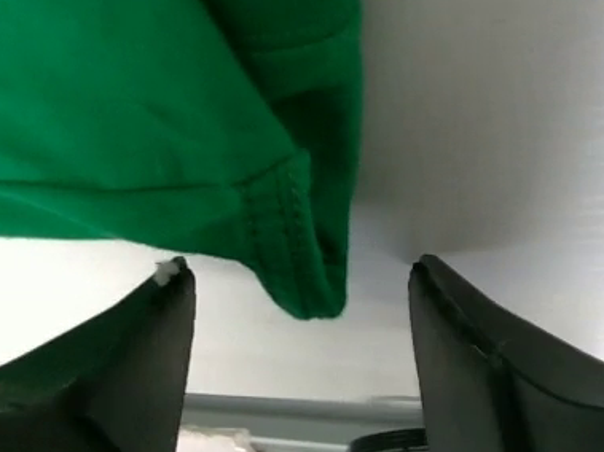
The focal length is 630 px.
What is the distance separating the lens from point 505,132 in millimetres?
115

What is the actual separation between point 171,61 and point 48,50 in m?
0.026

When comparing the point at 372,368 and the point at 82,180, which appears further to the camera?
the point at 372,368

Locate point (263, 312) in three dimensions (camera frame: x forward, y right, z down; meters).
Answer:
(0.186, -0.011, 0.025)

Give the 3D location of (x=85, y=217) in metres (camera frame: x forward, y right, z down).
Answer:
(0.133, -0.046, -0.002)

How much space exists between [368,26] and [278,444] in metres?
0.189

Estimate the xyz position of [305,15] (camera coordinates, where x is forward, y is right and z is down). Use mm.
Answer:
(100, 1, -35)

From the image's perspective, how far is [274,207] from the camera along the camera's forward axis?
120 millimetres

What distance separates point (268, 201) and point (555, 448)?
0.070 meters

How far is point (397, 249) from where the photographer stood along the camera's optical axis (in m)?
0.148

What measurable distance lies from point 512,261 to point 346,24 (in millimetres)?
70

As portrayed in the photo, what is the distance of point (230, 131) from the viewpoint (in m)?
0.112

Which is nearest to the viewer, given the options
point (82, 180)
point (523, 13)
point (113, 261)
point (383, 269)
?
point (523, 13)

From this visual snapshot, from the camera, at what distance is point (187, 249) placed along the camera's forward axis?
0.131 meters

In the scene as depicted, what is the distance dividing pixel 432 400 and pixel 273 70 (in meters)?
0.069

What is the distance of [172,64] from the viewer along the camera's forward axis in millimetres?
106

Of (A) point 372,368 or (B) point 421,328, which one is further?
(A) point 372,368

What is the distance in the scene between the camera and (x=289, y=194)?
118mm

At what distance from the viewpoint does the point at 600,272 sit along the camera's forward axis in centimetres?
13.7

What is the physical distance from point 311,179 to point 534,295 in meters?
0.064

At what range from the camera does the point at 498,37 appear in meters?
0.100

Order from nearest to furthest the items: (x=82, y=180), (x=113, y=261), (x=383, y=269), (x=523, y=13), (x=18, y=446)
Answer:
(x=18, y=446)
(x=523, y=13)
(x=82, y=180)
(x=383, y=269)
(x=113, y=261)

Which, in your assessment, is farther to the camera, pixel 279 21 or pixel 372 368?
pixel 372 368
